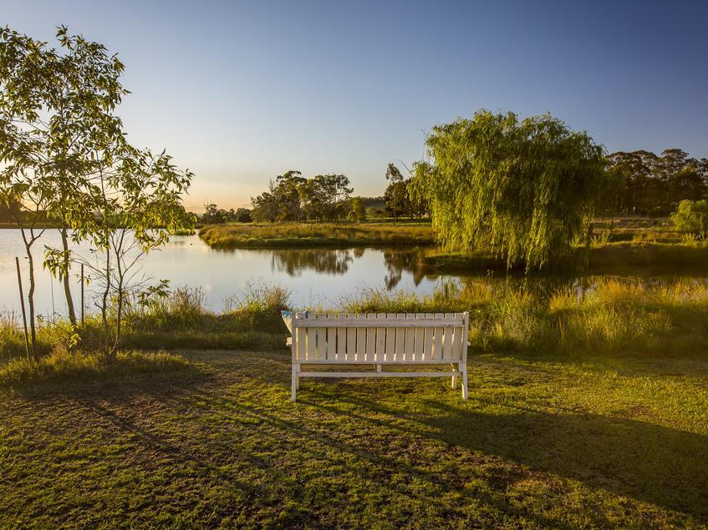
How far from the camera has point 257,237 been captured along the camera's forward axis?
1801 inches

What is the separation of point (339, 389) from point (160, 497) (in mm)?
2714

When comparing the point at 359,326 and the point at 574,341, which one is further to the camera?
the point at 574,341

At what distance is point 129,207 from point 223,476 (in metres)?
4.48

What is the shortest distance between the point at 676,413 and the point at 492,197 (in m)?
12.6

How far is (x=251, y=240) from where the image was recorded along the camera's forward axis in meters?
44.2

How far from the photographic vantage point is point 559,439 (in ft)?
13.6

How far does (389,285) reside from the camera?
20.6 meters

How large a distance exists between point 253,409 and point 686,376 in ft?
19.3

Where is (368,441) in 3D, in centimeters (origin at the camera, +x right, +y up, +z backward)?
(14, -166, -421)

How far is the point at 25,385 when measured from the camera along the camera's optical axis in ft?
19.2

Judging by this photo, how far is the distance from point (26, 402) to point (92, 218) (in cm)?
248

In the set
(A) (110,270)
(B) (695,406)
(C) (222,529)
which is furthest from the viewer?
(A) (110,270)

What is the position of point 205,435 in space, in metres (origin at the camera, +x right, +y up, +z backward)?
(-1.42, -1.64, -4.36)

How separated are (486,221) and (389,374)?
13.1m

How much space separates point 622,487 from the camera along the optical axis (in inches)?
132

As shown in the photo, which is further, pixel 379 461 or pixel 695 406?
pixel 695 406

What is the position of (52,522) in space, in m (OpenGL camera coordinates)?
(-2.03, -1.74, -3.11)

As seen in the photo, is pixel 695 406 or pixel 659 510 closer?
pixel 659 510

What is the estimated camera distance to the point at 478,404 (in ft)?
16.7

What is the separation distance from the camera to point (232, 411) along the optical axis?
5.00 m

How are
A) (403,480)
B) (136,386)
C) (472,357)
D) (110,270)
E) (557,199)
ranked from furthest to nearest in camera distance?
(557,199) → (110,270) → (472,357) → (136,386) → (403,480)

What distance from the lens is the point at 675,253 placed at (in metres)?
25.0
